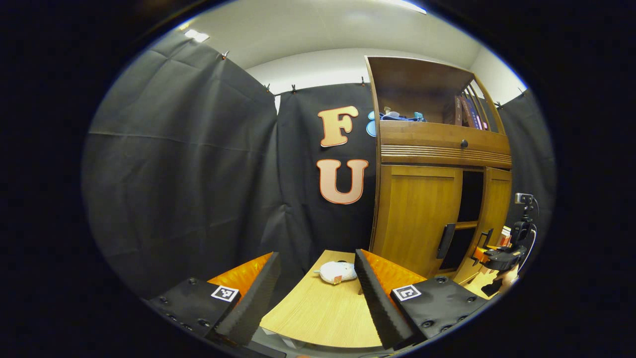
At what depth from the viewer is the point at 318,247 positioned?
107.4 cm

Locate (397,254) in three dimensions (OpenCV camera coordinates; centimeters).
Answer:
(26.8, 28.2, 43.1)

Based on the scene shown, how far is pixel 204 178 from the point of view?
0.57 m

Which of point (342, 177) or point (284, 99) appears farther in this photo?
point (284, 99)

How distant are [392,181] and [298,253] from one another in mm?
965

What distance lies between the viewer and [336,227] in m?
1.03

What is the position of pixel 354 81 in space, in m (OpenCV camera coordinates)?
(0.302, -0.910, 1.034)

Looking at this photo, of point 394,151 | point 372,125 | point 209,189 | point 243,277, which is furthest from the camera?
point 372,125

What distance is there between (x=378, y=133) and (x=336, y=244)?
2.894 ft

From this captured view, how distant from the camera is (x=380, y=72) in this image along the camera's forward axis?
59.1cm

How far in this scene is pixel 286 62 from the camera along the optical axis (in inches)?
48.43

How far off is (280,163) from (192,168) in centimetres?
66.5

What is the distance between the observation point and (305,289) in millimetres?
534

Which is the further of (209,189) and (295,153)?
(295,153)

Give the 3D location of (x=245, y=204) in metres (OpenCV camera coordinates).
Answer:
(-0.398, 0.147, 0.807)

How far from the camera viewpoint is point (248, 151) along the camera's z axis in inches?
33.68

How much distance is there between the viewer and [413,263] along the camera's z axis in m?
0.41

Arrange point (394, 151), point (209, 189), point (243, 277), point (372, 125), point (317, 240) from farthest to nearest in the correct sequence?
point (317, 240)
point (372, 125)
point (209, 189)
point (394, 151)
point (243, 277)

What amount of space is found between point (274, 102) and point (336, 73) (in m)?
0.61

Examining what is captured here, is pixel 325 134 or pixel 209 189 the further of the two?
pixel 325 134

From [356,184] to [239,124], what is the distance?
2.665ft

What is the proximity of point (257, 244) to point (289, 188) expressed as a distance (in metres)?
0.49

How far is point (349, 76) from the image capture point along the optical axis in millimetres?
1045
